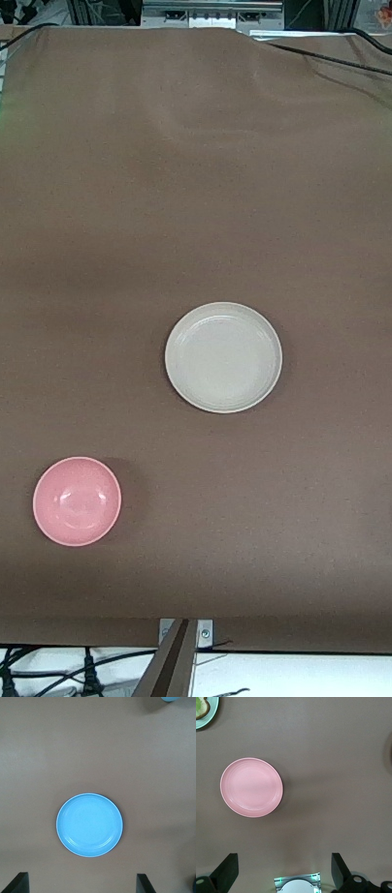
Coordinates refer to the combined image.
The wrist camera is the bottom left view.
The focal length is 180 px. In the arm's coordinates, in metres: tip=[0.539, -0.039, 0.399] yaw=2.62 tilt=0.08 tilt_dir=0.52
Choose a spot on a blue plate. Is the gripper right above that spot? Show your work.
Blue plate: pixel (89, 825)
Spot straight below the gripper: (96, 807)
Error right in the picture ~ -0.024 m
Error up in the picture ~ -0.055 m
Picture right, in the arm's axes = (cos(yaw), sin(yaw)) = (cos(2.62), sin(2.62)) = (-0.867, 0.498)
Picture up, in the arm's axes = (-sin(yaw), cos(yaw)) = (-0.498, -0.867)
Move = error right * picture right + error up * picture up = -0.024 * (-0.867, 0.498) + (-0.055) * (-0.498, -0.867) = (0.048, 0.036) m
Target = tip + move = (0.539, -0.039) + (0.048, 0.036) = (0.587, -0.003) m
Distance to move = sqrt(0.048**2 + 0.036**2) = 0.060 m
Lined up (within 0.02 m)? 0.060 >= 0.02, so no
